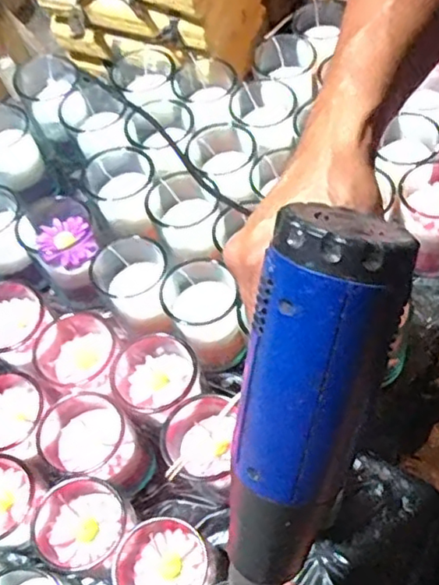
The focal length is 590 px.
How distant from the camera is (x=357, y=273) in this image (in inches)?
10.02

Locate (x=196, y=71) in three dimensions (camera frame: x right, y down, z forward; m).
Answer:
(-0.019, -0.240, 0.721)

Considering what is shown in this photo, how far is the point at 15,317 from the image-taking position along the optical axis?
571 mm

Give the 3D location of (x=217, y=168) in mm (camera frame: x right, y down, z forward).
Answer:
(2, -129, 677)

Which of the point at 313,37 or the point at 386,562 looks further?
the point at 313,37

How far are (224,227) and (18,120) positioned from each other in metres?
0.285

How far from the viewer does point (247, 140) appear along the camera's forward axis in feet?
2.237

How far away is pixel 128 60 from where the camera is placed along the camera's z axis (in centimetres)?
74.5

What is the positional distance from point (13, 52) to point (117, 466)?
5.745 ft

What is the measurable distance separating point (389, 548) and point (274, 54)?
1.836 ft

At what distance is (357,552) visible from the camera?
1.535ft

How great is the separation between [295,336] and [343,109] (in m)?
0.150

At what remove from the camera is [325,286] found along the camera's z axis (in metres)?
0.259

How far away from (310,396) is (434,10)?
24.8 cm

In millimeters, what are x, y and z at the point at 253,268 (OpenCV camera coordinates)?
(20, -12, 329)

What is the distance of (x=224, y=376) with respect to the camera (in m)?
0.584

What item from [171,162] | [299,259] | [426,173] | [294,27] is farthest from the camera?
[294,27]

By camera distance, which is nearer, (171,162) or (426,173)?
(426,173)

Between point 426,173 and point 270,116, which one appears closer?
point 426,173

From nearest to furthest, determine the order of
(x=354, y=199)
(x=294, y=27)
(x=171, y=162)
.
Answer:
(x=354, y=199)
(x=171, y=162)
(x=294, y=27)

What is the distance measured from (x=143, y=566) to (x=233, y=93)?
19.27 inches

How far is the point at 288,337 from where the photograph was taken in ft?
0.900

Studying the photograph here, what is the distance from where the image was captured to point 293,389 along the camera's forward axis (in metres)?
0.279
